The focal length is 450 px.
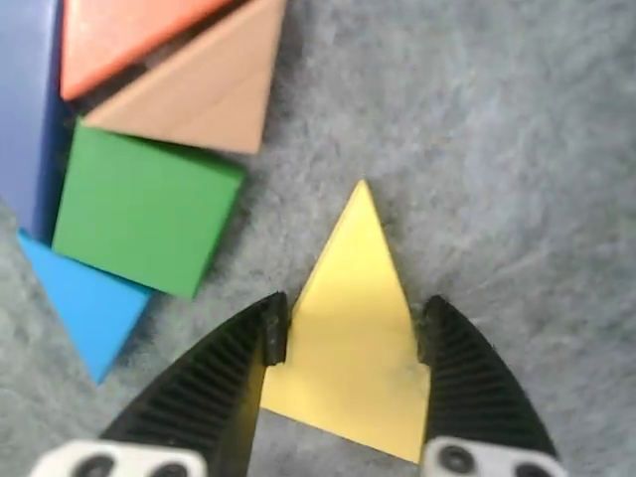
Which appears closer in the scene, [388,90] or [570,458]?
[388,90]

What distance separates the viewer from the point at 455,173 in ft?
0.340

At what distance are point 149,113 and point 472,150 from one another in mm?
70

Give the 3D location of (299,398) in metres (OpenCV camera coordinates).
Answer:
(-0.008, 0.047, 0.130)

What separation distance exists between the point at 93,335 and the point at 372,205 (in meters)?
0.082

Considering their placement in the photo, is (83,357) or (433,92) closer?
(433,92)

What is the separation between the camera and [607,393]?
0.424 feet

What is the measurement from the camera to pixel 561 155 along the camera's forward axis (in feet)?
0.330

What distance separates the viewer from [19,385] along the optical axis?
141mm

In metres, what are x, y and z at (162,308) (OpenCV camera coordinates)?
(-0.046, 0.020, 0.126)

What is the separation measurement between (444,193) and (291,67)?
0.147ft

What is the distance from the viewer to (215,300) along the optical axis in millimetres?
123

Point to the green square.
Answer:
(145, 210)

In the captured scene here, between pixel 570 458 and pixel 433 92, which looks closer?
pixel 433 92

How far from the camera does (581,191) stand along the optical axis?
104 millimetres

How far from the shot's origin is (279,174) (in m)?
0.106

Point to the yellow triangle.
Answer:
[350,358]

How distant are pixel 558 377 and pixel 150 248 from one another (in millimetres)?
116

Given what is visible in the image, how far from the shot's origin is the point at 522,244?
0.111 meters
